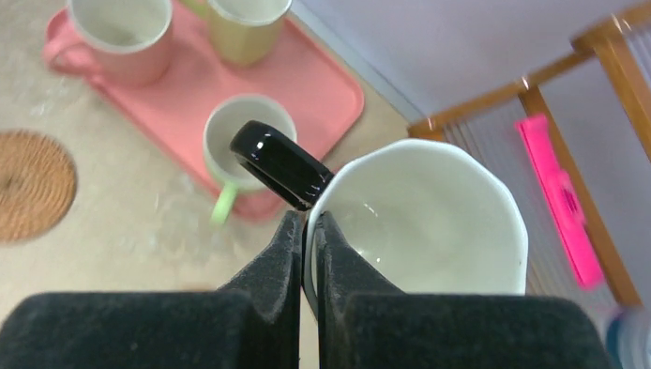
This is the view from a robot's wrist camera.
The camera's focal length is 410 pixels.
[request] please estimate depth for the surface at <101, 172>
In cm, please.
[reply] 40.3 centimeters
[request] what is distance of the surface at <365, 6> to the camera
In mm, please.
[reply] 473 millimeters
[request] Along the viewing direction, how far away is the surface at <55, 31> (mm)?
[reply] 410 millimeters
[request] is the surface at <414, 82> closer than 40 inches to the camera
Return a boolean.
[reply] true
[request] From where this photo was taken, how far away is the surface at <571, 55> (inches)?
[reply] 12.7 inches
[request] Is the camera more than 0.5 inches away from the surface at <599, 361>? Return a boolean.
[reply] true
